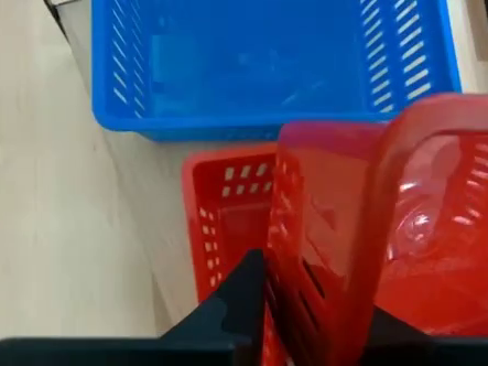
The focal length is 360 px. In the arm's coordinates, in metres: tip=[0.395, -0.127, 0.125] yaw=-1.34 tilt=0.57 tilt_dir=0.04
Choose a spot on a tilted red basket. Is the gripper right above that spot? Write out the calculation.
Tilted red basket: pixel (422, 243)
Where the gripper would land: (278, 262)
Error right in the image ≈ 0.067 m
Error up in the image ≈ 0.009 m
Image right, in the arm's axes = (cos(yaw), sin(yaw)) = (cos(-1.34), sin(-1.34)) = (0.229, -0.973)
Image up, in the arm's axes = (-sin(yaw), cos(yaw)) = (0.973, 0.229)
Move = error right · image right + error up · image up = 0.067 · (0.229, -0.973) + 0.009 · (0.973, 0.229) = (0.024, -0.063) m
New position = tip + move = (0.395, -0.127) + (0.024, -0.063) = (0.419, -0.190) m
Distance to move = √(0.024² + (-0.063)²) = 0.067 m
Lined up (within 0.02 m)? 0.067 ≥ 0.02, so no
